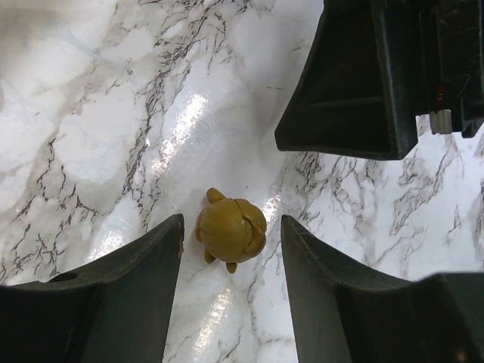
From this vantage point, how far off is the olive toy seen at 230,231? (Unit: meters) 0.163 m.
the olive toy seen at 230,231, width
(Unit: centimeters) 4.3 cm.
